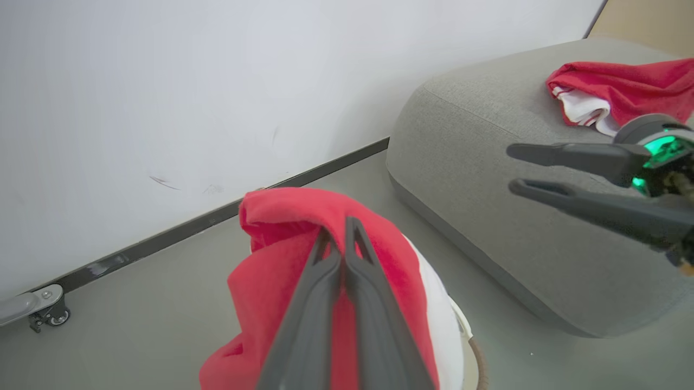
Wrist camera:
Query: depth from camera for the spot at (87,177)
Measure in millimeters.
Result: 460 mm
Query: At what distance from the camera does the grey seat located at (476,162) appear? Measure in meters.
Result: 0.467 m
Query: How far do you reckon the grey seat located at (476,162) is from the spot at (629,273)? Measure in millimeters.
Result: 254 mm
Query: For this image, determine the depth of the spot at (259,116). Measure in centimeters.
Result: 59.6 cm
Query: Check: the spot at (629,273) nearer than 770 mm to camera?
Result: yep
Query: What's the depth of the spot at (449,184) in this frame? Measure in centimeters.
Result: 53.0 cm
